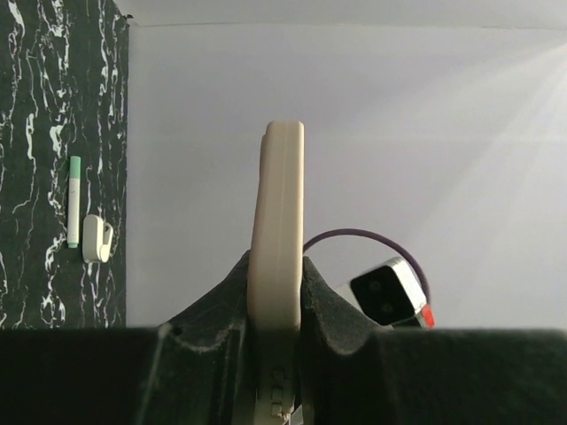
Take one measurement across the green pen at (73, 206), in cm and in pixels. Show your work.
Actual size ~ 12.3 cm
Edge pixels: (73, 248), (74, 156)
Apparent size = sqrt((74 - 73)**2 + (248 - 156)**2) = 92 px
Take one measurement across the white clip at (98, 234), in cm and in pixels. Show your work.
Actual size ~ 6.7 cm
Edge pixels: (98, 215), (98, 262)
Apparent size = 262 - 215 = 47 px
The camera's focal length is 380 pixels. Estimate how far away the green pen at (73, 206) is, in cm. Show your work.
Depth = focal length * actual size / apparent size = 380 * 12.3 / 92 = 50.8 cm
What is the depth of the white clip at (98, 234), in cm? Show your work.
Depth = focal length * actual size / apparent size = 380 * 6.7 / 47 = 54.2 cm
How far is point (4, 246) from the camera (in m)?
0.38
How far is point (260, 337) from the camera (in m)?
0.09
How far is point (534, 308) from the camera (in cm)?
75.6
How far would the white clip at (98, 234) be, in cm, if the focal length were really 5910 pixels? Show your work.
Depth = focal length * actual size / apparent size = 5910 * 6.7 / 47 = 842.5 cm
